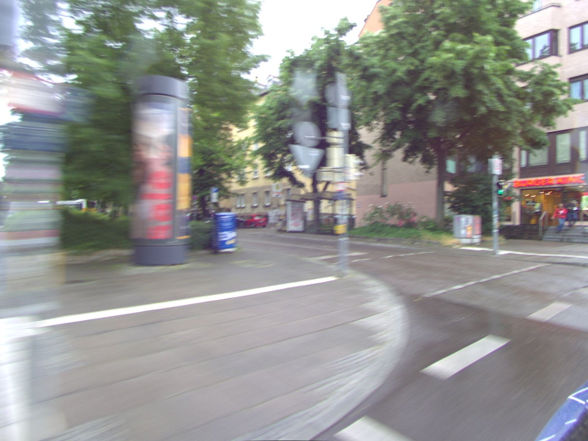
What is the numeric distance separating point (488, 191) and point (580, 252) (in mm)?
5653

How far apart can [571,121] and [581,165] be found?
111 inches

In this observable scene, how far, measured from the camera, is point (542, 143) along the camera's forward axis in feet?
67.3

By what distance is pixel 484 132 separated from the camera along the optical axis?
21.1 m

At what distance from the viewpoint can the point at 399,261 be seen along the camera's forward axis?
11.7 m

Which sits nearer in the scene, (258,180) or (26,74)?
(26,74)

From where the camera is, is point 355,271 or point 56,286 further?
point 355,271

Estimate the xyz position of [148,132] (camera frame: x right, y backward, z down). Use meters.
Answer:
(-3.77, -9.35, -2.19)

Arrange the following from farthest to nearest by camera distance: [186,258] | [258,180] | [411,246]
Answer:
[258,180] → [411,246] → [186,258]

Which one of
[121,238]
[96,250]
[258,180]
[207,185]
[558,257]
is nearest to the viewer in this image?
[96,250]

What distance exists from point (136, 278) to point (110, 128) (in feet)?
18.7

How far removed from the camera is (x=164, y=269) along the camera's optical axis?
907 centimetres

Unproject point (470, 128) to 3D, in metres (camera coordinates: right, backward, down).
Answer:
(9.55, -19.94, -4.81)

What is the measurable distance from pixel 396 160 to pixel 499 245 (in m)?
14.2

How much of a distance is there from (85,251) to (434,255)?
38.1 feet

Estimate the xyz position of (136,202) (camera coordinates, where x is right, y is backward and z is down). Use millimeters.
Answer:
(-4170, -9572, -460)

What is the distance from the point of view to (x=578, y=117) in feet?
76.3

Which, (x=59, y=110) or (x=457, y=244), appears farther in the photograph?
(x=457, y=244)

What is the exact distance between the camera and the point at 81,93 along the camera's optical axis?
82.0 inches

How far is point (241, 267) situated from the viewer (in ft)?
31.6

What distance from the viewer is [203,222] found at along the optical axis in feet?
45.0

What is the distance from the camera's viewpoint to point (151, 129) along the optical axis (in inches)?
369

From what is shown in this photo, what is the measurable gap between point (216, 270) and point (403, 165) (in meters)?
23.9
